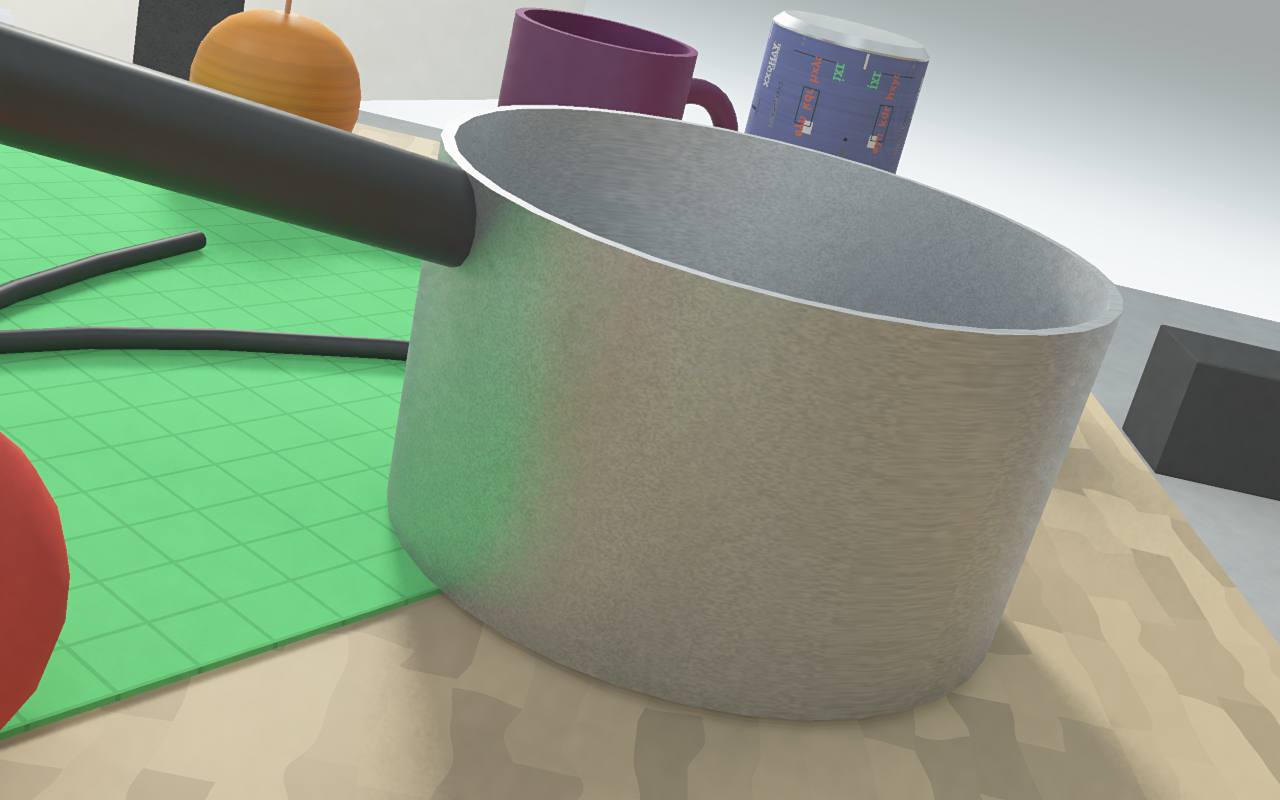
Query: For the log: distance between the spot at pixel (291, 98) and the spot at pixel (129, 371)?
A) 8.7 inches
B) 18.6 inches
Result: A
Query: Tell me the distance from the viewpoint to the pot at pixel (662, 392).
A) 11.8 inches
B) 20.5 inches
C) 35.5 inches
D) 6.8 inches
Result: A
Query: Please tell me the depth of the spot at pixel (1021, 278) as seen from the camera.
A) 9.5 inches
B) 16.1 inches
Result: B
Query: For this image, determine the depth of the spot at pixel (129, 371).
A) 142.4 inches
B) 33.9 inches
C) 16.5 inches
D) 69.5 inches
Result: C
